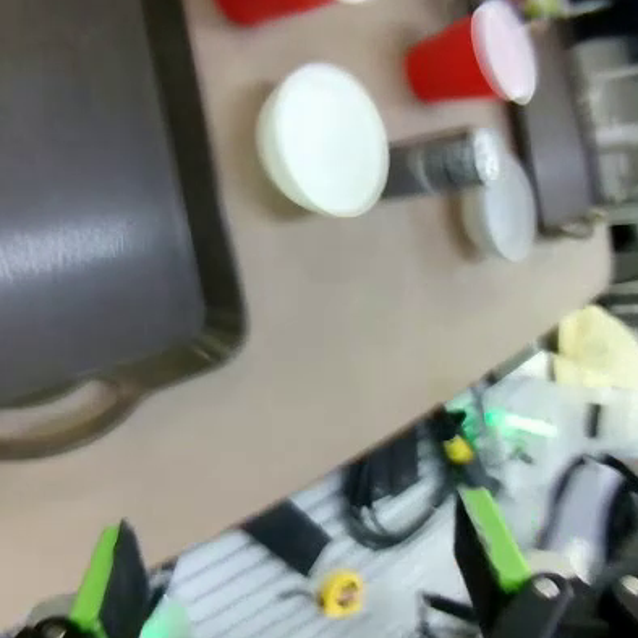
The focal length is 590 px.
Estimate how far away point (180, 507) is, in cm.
40.7
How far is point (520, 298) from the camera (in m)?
0.686
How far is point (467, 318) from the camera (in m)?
0.609
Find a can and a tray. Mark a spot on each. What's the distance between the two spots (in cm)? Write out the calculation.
Can: at (457, 161), depth ≈ 43.2 cm
Tray: at (4, 266), depth ≈ 31.7 cm
Gap in the image plane ≈ 31.4 cm
Depth gap = 43.2 - 31.7 = 11.5 cm
Straight-line distance = sqrt(gap in the image plane^2 + depth gap^2) = sqrt(31.4^2 + 11.5^2) = 33.4 cm
